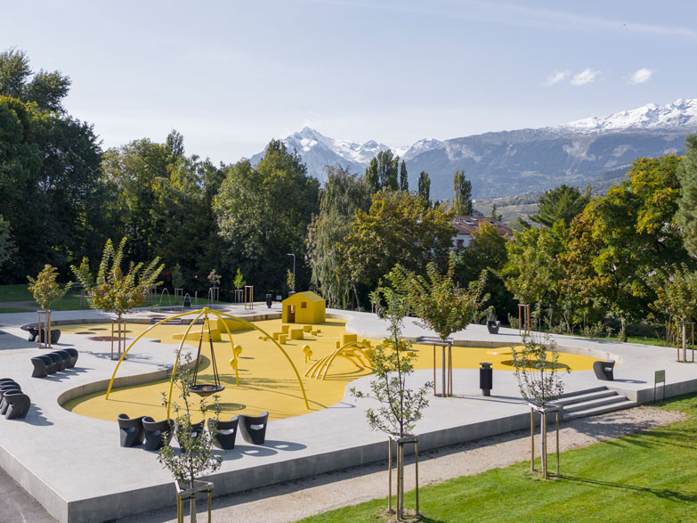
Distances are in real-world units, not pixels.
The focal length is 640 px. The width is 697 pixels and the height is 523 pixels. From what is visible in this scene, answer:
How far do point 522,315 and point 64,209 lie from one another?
40.7 m

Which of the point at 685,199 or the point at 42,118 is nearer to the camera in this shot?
the point at 685,199

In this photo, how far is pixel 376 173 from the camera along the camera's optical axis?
75753mm

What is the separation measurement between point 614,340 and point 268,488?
922 inches

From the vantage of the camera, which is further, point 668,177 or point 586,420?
point 668,177

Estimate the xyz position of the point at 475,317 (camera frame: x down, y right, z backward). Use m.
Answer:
(1.70, 3.86, -19.58)

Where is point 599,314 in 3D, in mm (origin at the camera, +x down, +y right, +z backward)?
(2889, 13837, -35787)

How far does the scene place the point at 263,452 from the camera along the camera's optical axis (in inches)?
512

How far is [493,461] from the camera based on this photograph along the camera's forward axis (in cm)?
1374

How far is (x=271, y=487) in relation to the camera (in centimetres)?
1200

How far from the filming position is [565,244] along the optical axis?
119 feet

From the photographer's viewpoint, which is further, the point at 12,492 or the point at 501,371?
the point at 501,371

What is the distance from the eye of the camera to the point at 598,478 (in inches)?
491

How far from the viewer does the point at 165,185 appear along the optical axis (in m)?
62.5

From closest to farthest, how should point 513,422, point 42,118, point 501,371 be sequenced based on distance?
point 513,422, point 501,371, point 42,118

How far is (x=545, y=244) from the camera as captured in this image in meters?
36.2

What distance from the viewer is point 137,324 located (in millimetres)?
35778

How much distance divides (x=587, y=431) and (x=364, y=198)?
107 ft

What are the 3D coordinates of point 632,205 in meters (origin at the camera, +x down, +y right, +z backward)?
(-2.78, 14.04, -32.04)

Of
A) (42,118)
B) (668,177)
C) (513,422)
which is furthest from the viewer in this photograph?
(42,118)

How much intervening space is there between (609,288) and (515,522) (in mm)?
25481

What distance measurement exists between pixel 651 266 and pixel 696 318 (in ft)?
19.0

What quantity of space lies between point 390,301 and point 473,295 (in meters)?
4.47
